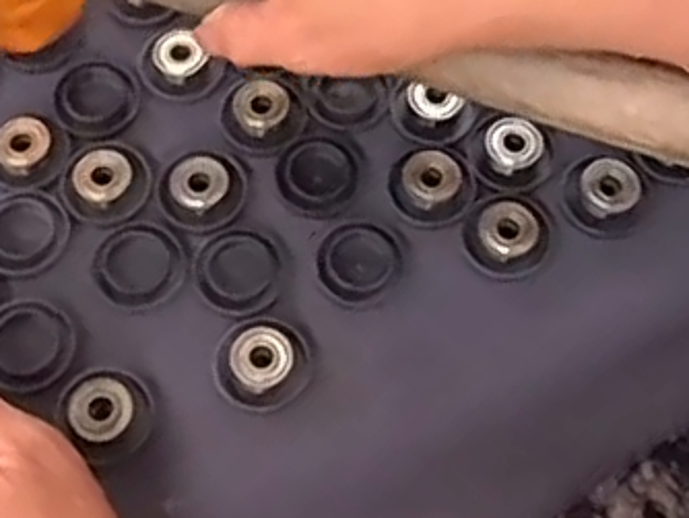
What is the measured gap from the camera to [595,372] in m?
0.431

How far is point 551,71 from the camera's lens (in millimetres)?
375

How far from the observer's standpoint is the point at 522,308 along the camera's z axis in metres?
0.422

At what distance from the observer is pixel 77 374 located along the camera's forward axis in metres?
0.413

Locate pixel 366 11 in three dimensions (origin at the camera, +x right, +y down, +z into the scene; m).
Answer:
(0.006, -0.074, 0.348)

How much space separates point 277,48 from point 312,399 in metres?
0.127

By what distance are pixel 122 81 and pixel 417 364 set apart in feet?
0.531

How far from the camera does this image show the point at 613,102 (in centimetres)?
37.5

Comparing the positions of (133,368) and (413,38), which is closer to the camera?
(413,38)

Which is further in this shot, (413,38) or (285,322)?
(285,322)

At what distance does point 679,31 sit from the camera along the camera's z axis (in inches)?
13.43

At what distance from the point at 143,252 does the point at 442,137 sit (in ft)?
0.402

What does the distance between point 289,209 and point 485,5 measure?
0.432 feet

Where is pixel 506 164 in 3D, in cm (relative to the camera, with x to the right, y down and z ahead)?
(6.2, -3.6, 44.9)

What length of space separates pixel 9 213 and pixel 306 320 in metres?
0.118

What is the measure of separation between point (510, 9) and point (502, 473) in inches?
7.23

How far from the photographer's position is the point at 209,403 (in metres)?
0.416

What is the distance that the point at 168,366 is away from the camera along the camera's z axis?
42.0 cm

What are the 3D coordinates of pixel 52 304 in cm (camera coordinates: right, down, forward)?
(-10.5, 1.6, 42.4)

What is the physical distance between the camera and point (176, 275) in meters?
0.434

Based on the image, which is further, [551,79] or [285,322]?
[285,322]
